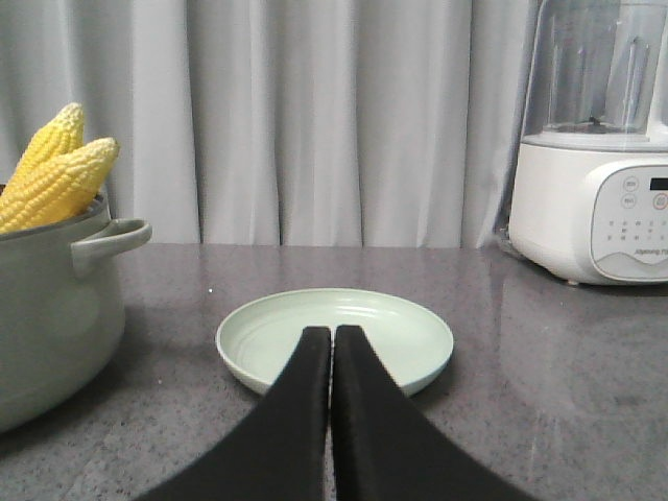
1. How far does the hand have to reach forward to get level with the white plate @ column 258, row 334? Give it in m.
0.308
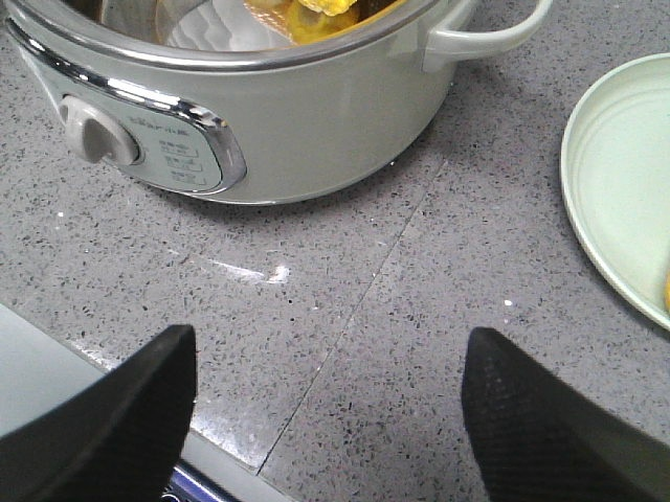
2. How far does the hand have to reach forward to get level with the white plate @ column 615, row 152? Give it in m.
0.231
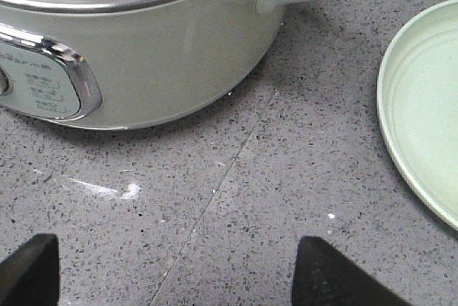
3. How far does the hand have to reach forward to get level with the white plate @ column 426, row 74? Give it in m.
0.236
